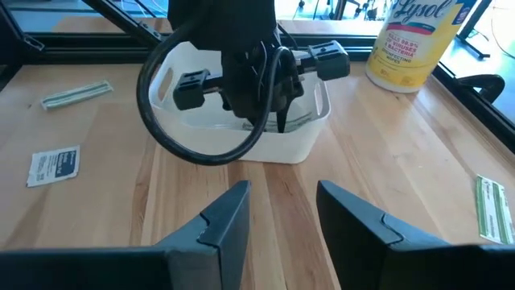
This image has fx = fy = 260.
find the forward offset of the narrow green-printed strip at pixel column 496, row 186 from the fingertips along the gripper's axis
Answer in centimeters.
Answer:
19.5
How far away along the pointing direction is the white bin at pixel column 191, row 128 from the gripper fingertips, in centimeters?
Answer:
17.1
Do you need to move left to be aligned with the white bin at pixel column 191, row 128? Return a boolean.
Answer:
True
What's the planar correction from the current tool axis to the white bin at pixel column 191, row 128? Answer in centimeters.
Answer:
left 8.6, then down 2.4
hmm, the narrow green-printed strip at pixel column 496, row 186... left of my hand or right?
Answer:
right
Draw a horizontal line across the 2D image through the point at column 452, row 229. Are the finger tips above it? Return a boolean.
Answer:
True
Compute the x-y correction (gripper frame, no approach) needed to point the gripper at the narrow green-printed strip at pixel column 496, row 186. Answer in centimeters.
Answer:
right 28.5, then down 10.7
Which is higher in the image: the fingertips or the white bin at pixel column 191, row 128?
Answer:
The white bin at pixel column 191, row 128
